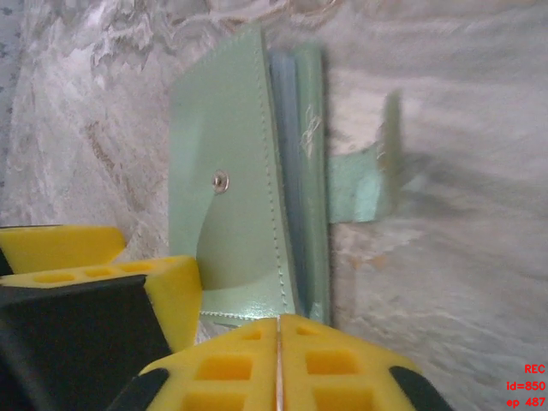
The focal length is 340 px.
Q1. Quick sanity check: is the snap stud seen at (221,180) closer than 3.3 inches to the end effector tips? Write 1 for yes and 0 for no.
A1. 1

